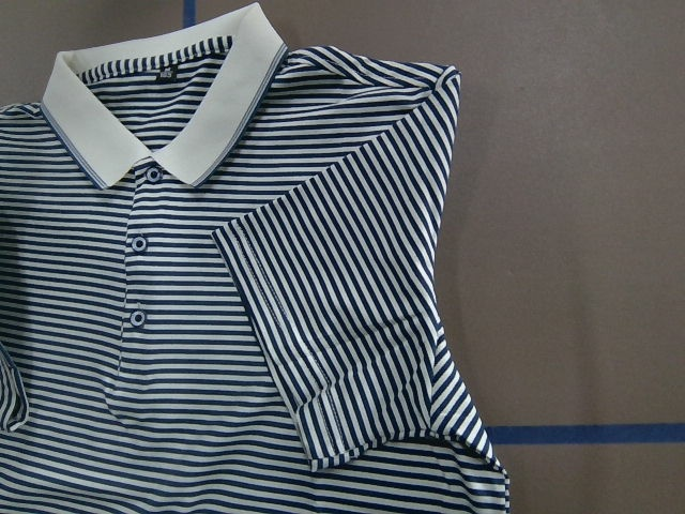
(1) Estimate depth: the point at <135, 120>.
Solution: 14.2 in
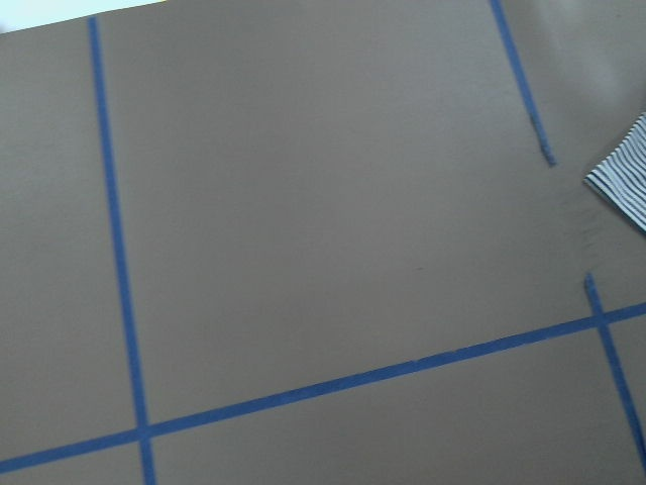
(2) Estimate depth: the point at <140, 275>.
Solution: 16.4 in
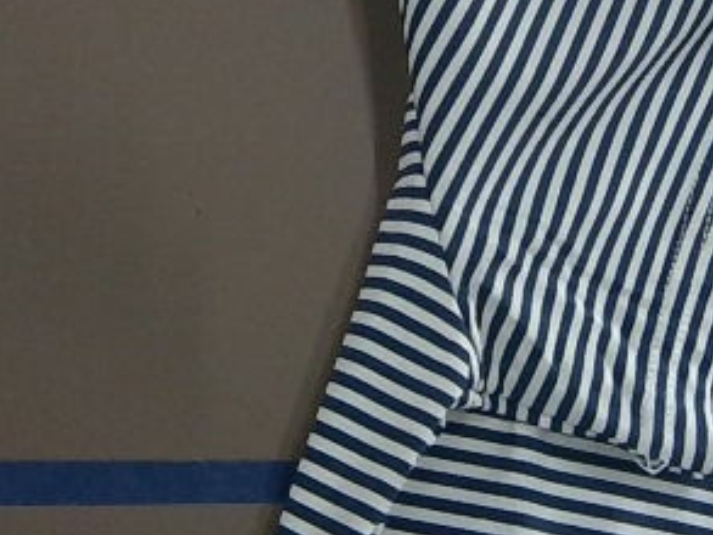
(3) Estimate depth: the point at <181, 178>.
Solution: 11.4 in
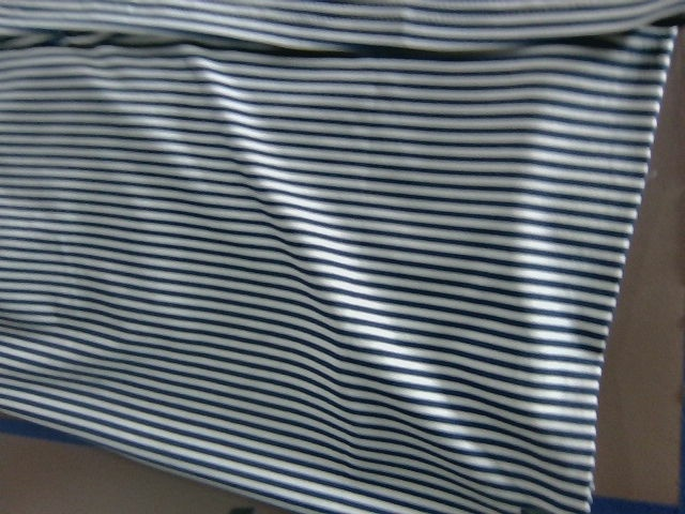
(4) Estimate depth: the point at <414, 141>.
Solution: 9.8 in
